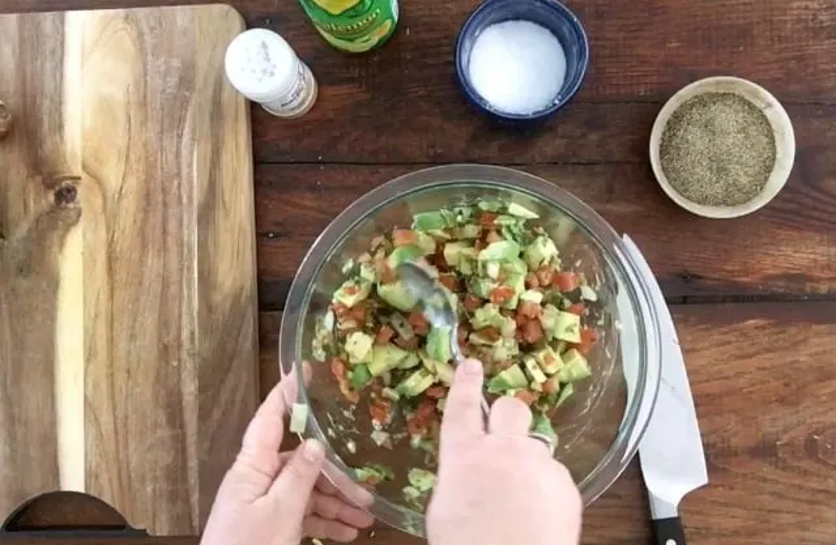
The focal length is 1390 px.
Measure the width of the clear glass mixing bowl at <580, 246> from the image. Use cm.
24.6 centimetres

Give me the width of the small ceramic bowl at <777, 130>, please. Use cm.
9.9 centimetres

